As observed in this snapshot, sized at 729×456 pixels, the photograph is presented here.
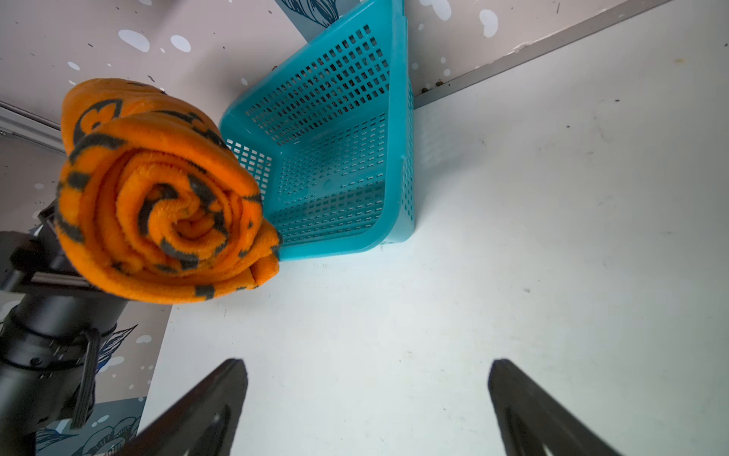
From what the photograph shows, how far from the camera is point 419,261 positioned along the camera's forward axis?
271 millimetres

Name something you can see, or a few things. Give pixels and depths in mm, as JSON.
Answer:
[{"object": "bare white table", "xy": [513, 236], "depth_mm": 230}]

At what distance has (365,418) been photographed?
10.08 inches

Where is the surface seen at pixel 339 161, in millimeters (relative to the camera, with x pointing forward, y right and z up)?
(389, -38, 92)

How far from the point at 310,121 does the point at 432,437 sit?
0.402 meters

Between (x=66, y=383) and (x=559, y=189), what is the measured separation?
1.356 feet

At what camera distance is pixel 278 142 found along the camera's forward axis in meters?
0.450

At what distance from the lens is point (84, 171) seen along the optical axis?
5.75 inches

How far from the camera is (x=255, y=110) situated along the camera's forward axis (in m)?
0.398

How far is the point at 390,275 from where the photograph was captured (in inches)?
11.22

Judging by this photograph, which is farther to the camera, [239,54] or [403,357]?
[239,54]

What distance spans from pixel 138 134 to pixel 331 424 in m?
0.294

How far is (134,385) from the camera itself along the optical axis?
0.562 m

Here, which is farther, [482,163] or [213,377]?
[482,163]

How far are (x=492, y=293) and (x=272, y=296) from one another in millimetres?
298

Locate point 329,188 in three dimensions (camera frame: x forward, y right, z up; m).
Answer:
(0.382, -0.051, 0.052)

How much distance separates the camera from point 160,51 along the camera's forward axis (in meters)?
0.360

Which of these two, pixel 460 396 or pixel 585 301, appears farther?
pixel 460 396
